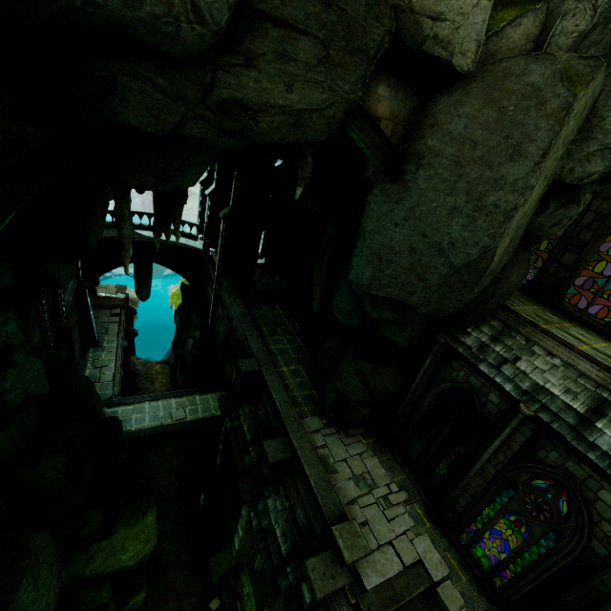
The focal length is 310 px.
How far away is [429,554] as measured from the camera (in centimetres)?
1000

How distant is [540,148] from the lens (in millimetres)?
6301

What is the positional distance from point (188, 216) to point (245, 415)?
231 ft

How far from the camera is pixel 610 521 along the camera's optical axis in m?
7.07

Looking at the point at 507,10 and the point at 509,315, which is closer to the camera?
the point at 507,10

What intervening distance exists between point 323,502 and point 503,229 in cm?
951

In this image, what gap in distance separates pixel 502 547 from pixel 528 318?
11.2 m

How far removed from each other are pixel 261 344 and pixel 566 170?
13470 mm

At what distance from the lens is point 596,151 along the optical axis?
694cm

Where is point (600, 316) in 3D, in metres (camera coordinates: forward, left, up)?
(22.38, -21.64, -0.80)

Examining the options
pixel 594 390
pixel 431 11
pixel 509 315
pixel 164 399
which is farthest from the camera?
pixel 164 399

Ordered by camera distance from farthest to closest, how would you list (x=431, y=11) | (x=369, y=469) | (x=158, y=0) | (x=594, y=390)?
(x=369, y=469), (x=594, y=390), (x=431, y=11), (x=158, y=0)

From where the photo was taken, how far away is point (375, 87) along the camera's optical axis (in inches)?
256

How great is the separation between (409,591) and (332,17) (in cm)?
1409

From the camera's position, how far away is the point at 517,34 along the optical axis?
642cm

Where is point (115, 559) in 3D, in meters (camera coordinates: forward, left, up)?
(12.78, 7.97, -10.64)

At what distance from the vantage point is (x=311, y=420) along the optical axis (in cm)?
1352

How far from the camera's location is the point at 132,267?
60875 millimetres

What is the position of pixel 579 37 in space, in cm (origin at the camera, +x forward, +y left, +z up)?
(612, -548, 537)

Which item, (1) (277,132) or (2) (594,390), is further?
(2) (594,390)

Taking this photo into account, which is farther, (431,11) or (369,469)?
(369,469)

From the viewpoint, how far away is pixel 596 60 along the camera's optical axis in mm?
5828

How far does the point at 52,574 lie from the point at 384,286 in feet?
48.1
